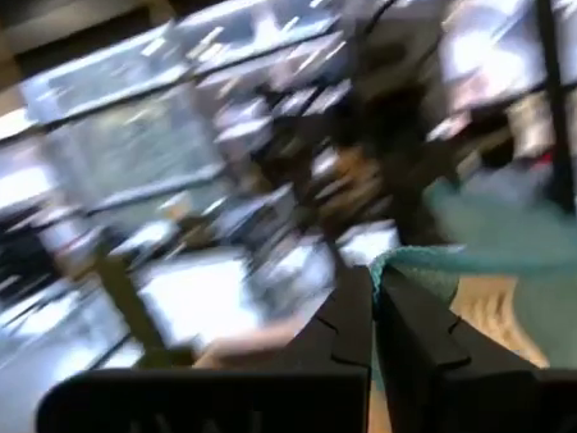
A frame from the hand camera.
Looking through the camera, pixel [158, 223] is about 3.4 m away.
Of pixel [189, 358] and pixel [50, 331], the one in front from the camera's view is pixel [189, 358].
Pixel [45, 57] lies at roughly 3.3 m from the camera.
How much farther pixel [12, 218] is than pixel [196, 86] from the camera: 0.6 m.
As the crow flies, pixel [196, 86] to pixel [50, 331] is 2.4 m.
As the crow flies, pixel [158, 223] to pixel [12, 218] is 1.4 m.
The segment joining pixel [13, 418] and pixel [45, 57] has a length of 2.5 m.
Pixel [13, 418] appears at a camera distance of 2.8 m.
